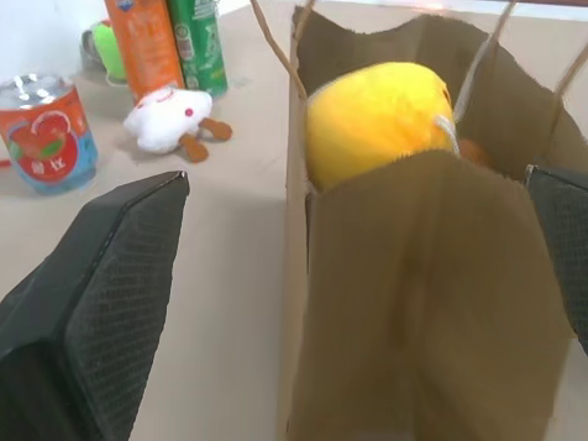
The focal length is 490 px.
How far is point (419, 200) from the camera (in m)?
0.127
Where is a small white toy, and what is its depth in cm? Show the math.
Location: (169, 117)
Endpoints: (148, 151), (210, 96)
Size in the image = sqrt((210 - 148)^2 + (151 - 96)^2) = 83 px
Physical size: about 8.0 cm
Distance = focal length * physical size / size in the image = 490 * 8.0 / 83 = 47.2 cm
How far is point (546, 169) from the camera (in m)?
0.097
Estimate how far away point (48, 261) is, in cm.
6.6
